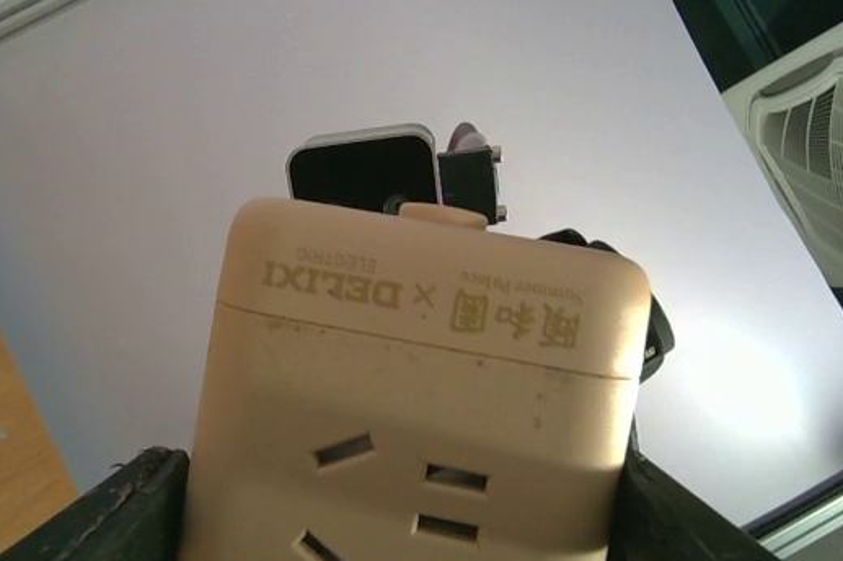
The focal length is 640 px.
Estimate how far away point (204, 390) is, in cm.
8.3
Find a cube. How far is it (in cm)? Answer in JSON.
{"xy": [413, 424], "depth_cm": 7.8}
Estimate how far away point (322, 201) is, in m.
0.18
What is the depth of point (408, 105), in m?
0.80
